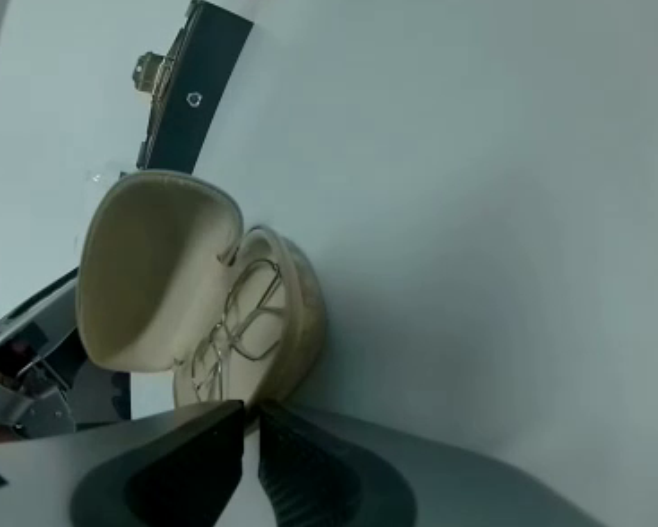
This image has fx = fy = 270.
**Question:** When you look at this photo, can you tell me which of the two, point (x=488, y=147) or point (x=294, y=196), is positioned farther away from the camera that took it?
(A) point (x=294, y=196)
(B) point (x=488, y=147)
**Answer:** A

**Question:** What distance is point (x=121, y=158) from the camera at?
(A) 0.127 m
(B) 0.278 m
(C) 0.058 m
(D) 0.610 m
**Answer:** D

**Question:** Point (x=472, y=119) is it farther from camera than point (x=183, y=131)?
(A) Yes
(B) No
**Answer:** B

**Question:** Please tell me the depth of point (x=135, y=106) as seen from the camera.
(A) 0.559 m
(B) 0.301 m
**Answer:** A

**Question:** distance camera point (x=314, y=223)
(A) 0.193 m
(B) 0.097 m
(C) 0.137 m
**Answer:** C

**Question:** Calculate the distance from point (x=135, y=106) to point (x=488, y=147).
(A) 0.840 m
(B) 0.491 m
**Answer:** A

